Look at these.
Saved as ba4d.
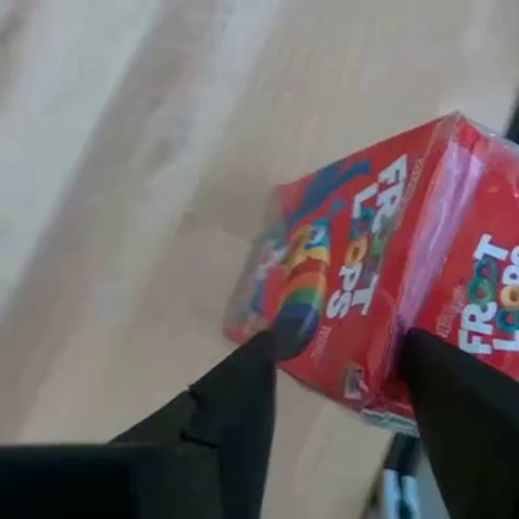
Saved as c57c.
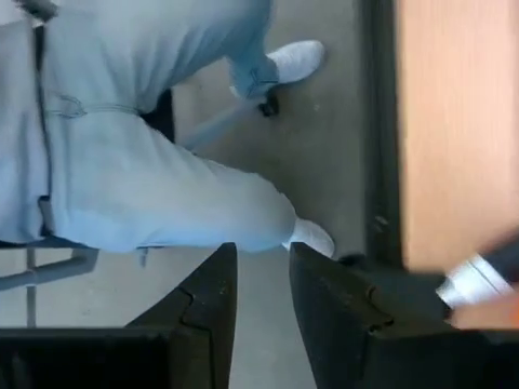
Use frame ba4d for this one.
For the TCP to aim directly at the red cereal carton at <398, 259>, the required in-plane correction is 0.013m to the right and 0.021m up.
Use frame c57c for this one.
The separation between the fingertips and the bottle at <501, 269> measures 0.107m.
